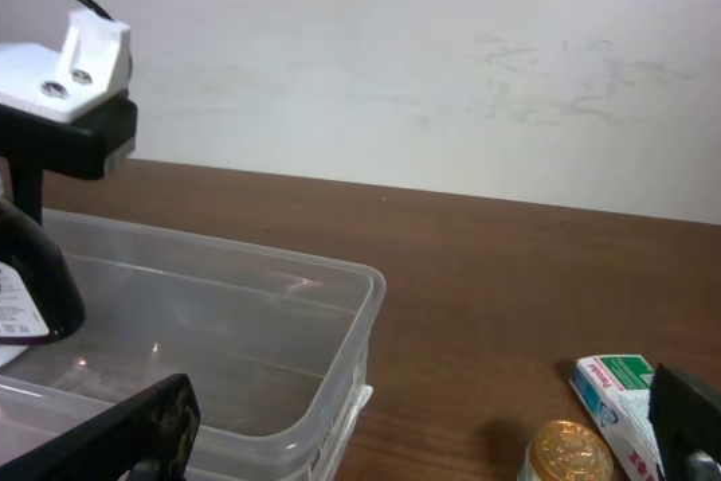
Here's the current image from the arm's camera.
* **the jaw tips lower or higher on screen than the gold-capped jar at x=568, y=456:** higher
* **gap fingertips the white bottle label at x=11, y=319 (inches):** 10
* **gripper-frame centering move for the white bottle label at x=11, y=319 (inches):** left: 9, down: 3
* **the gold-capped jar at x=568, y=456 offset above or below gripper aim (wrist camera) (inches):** down: 5
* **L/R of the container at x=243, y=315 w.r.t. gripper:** left
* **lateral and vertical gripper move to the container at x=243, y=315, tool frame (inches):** left: 5, down: 4
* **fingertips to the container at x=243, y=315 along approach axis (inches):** 7
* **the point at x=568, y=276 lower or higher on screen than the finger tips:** higher
